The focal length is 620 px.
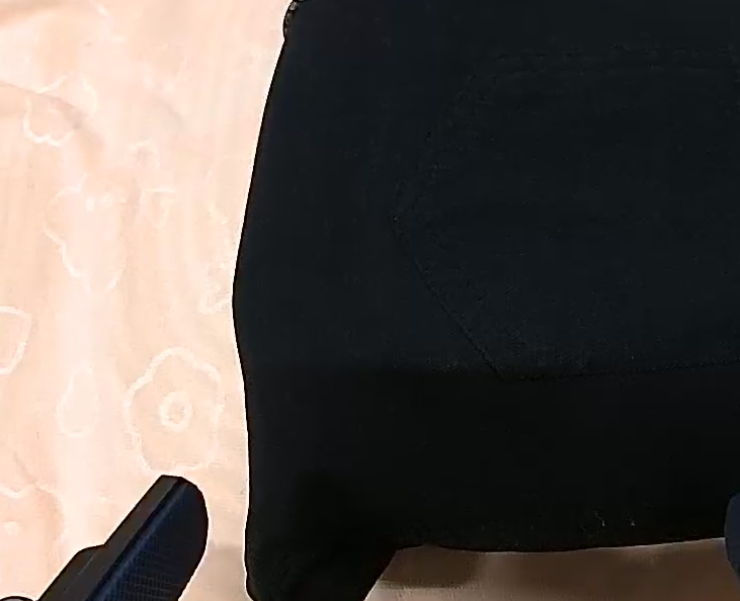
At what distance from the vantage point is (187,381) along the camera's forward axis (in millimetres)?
241

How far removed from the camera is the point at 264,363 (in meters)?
0.158

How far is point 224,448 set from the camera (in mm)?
233

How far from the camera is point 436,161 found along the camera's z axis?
0.511 ft

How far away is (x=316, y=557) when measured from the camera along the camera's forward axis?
0.473 ft

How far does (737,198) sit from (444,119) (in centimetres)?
7.9

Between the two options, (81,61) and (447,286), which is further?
(81,61)

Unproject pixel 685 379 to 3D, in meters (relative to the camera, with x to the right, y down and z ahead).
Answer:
(0.072, 0.018, 0.128)

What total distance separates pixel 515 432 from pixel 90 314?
204 mm

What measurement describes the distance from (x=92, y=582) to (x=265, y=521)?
7.4 centimetres

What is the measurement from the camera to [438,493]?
0.138 m

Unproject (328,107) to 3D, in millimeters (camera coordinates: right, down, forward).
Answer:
(-13, -54, 169)

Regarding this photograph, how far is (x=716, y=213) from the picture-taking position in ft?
0.440

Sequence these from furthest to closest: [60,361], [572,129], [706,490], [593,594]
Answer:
[60,361] → [593,594] → [572,129] → [706,490]

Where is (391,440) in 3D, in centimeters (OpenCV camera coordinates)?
(0.5, 3.3, 14.2)

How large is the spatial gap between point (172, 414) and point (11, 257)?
12.3cm

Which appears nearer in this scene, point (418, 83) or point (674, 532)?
point (674, 532)

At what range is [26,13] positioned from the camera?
30.9 cm

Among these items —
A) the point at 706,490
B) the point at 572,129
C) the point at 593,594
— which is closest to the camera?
the point at 706,490

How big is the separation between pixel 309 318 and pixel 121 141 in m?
0.185

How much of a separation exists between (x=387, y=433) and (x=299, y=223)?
0.061 meters

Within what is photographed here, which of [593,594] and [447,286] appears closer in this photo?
[447,286]

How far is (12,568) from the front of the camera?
0.232 m
